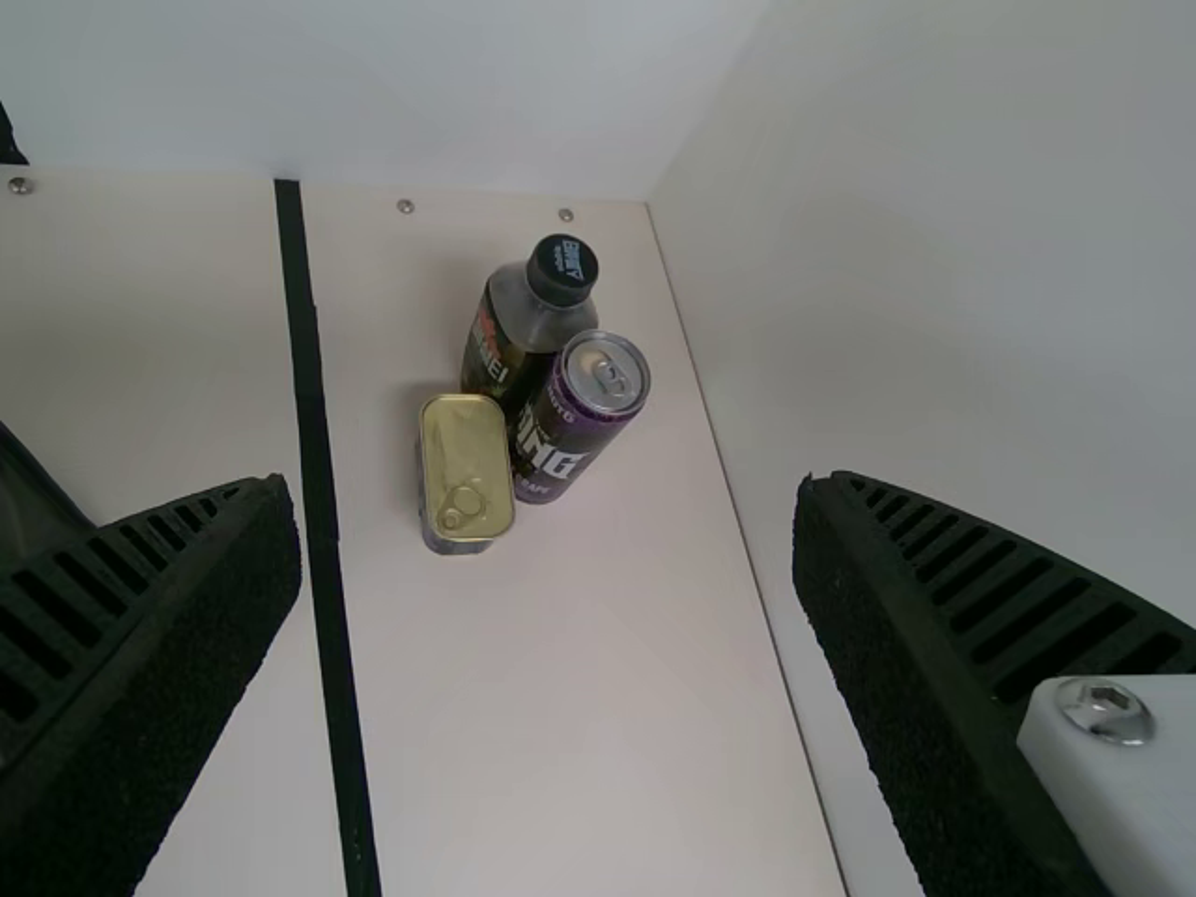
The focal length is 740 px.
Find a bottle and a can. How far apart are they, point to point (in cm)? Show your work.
Bottle: at (537, 307), depth: about 43.2 cm
Can: at (595, 387), depth: about 41.0 cm
Difference in the image plane: about 6.0 cm
Depth difference = 43.2 - 41.0 = 2.2 cm
Straight-line distance = sqrt(difference in the image plane^2 + depth difference^2) = sqrt(6.0^2 + 2.2^2) = 6.4 cm
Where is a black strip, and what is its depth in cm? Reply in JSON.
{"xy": [350, 783], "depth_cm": 42.2}
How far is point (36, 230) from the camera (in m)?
0.483
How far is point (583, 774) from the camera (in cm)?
47.0
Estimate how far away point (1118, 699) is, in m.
0.063
